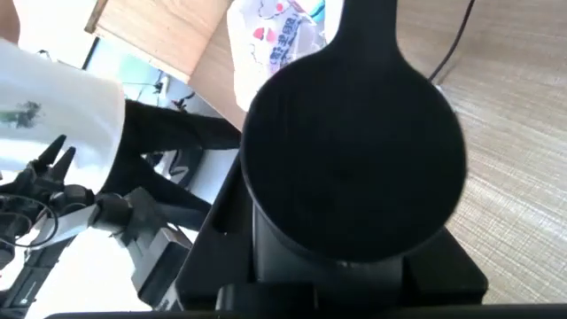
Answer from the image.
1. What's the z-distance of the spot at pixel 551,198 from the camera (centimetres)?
roughly 29.1 centimetres
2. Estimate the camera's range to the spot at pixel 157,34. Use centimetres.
roughly 74.3 centimetres
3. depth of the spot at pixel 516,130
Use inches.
roughly 12.8 inches
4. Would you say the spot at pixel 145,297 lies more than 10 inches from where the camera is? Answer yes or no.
yes
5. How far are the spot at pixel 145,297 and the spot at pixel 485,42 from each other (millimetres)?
roughly 729 millimetres
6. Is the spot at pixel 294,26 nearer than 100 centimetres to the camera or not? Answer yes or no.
yes
